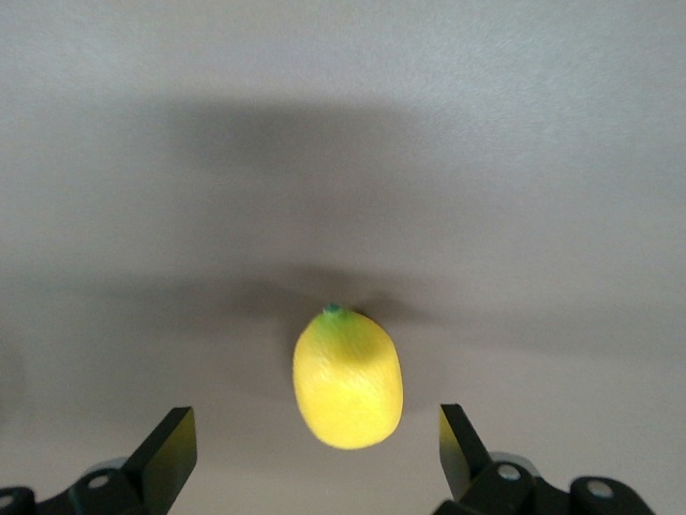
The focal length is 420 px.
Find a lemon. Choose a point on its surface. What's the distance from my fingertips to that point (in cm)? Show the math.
Where the fingertips would meet: at (318, 410), depth: about 16.4 cm
Lemon: at (349, 377), depth: about 21.1 cm
Forward = object depth - fingertip depth = 21.1 - 16.4 = 4.7 cm
Right of the fingertips: about 1.3 cm
Down from the fingertips: about 0.0 cm
Straight-line distance = sqrt(forward^2 + right^2 + down^2) = sqrt(4.7^2 + 1.3^2 + 0.0^2) = 4.9 cm
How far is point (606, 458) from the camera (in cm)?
27.7
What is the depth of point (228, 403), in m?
0.29
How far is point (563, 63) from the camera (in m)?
0.20
